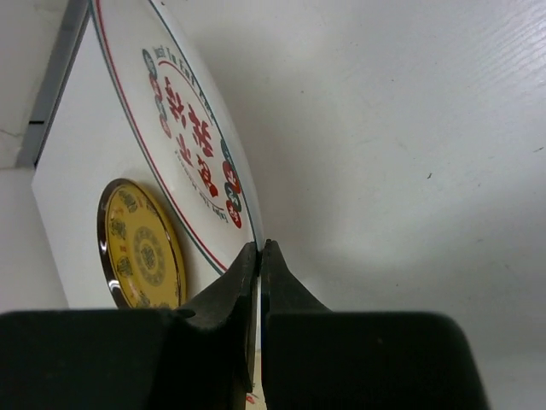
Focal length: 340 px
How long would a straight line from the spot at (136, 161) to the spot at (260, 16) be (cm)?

approx. 16.8 centimetres

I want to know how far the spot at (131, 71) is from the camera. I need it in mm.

approx. 188 millimetres

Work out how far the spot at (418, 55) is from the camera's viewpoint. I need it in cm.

approx. 12.4 centimetres

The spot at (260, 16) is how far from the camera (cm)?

approx. 17.1 centimetres

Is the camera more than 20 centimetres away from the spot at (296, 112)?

no

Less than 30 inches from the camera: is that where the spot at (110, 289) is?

yes

